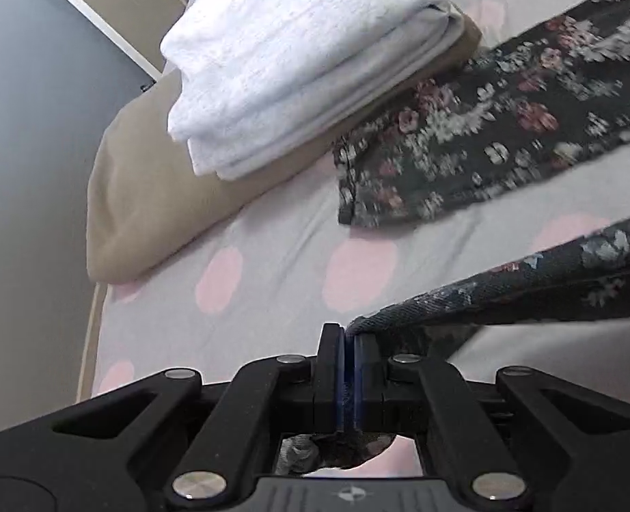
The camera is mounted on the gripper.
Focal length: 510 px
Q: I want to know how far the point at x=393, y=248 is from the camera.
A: 422 millimeters.
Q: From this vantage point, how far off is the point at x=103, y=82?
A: 1823 millimeters.
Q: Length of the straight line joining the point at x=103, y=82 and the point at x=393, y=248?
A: 1800 millimeters.
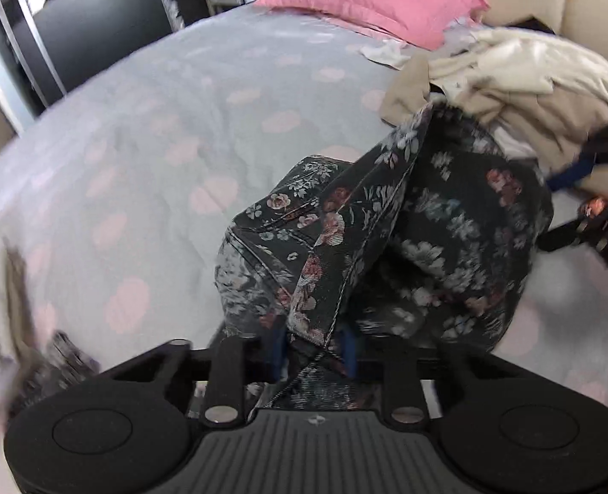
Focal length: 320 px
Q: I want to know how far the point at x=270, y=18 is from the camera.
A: 930 millimeters.
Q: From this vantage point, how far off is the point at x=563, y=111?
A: 277 millimeters.
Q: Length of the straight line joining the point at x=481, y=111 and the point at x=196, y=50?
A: 876 millimeters.
